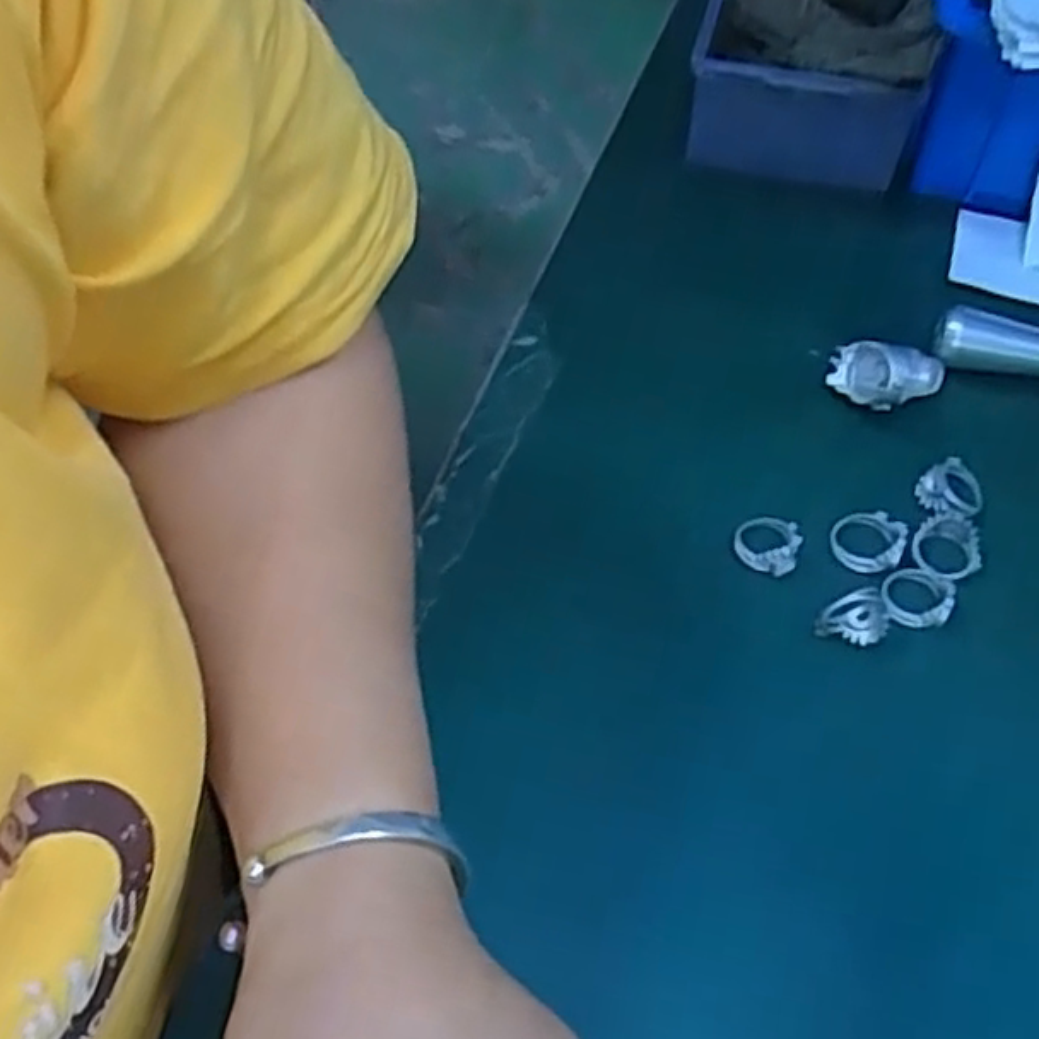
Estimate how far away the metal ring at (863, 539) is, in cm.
35.7
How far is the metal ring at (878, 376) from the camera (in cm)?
38.6
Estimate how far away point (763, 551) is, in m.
0.355
